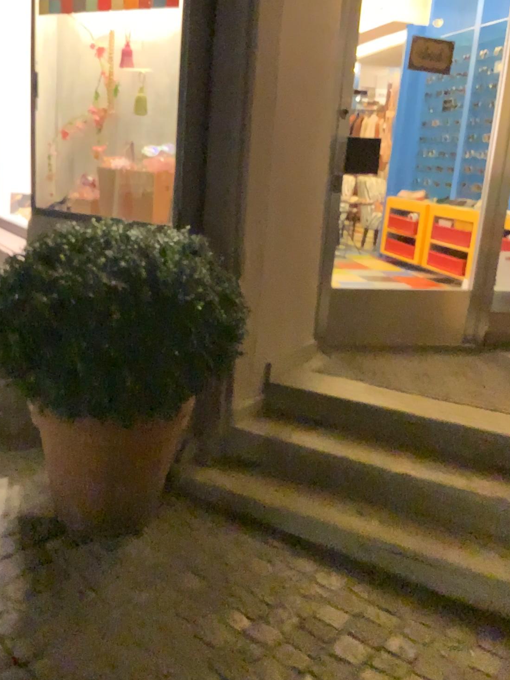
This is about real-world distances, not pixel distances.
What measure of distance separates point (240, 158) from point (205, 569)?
56.1 inches

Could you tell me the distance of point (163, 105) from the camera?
9.12 feet

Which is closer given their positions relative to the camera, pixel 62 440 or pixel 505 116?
pixel 62 440

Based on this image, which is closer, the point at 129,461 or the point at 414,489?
the point at 129,461

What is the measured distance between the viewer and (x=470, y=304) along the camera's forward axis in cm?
406

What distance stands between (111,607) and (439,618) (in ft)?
3.23

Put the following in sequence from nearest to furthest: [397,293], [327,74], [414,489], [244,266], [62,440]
1. [62,440]
2. [414,489]
3. [244,266]
4. [327,74]
5. [397,293]

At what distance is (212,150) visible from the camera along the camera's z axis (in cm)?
267

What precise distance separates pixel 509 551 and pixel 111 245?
1.59m

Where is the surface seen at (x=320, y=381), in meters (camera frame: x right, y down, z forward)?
(0.28, 0.18, 3.22)

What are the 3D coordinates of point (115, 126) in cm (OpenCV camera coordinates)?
(-54, -83, 289)

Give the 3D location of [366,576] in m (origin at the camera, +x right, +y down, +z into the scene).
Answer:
(0.36, 0.77, 2.43)

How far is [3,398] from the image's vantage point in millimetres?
2875

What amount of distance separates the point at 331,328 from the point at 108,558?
1899mm

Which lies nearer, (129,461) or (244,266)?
(129,461)

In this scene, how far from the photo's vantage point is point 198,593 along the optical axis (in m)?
2.22

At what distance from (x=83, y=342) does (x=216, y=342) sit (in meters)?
0.43

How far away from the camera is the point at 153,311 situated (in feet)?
6.90

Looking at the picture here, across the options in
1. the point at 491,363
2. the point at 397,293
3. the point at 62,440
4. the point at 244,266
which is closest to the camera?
the point at 62,440

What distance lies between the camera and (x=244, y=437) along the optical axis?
2.98 metres

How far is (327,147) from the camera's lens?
3.17 m

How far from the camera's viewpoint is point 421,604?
2.33m

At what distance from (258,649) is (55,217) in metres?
1.84
